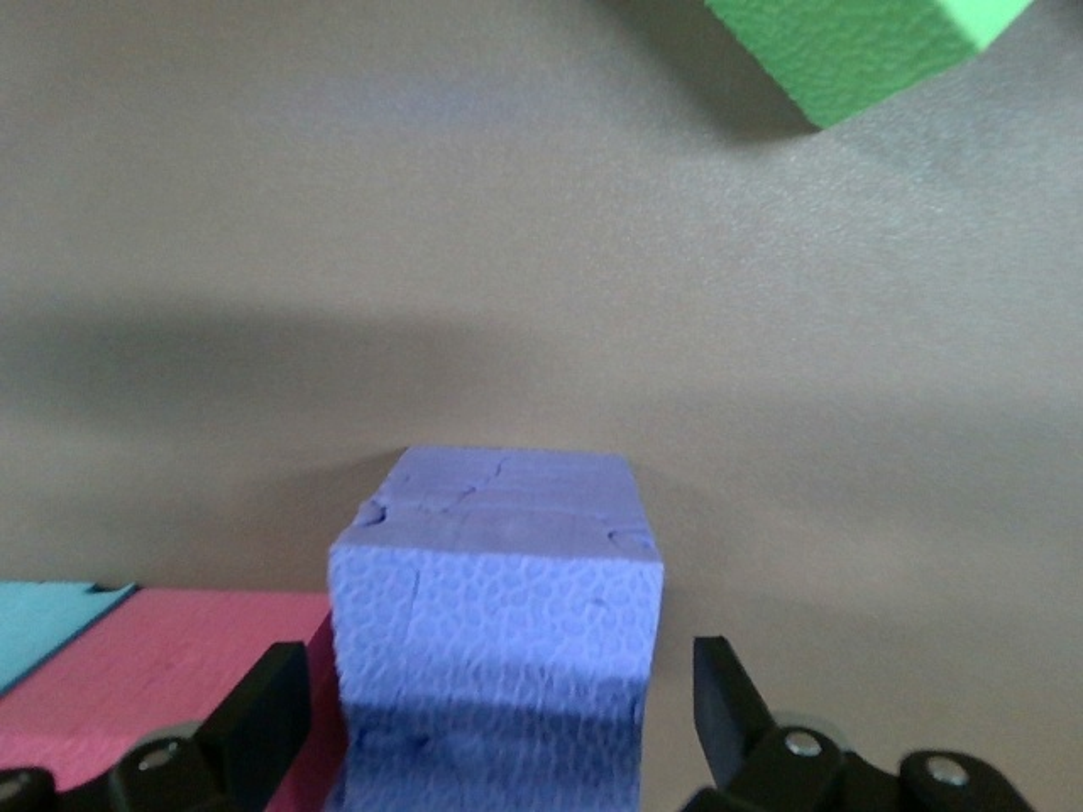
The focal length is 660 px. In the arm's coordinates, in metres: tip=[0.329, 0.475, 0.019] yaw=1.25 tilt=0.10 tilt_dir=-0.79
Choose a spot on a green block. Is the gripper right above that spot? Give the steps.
Green block: pixel (840, 54)
Spot straight below the gripper: (502, 646)
Error right in the image ≈ 0.070 m
Error up in the image ≈ 0.132 m
Image right, in the arm's axes = (cos(yaw), sin(yaw)) = (cos(1.25), sin(1.25)) = (0.315, 0.949)
Image up, in the arm's axes = (-sin(yaw), cos(yaw)) = (-0.949, 0.315)
Move = error right × image right + error up × image up = 0.070 × (0.315, 0.949) + 0.132 × (-0.949, 0.315) = (-0.103, 0.108) m
Goal = tip + move = (0.329, 0.475) + (-0.103, 0.108) = (0.226, 0.583) m
Length of the move = √((-0.103)² + 0.108²) = 0.149 m
Lined up (within 0.02 m)? 0.149 ≥ 0.02, so no
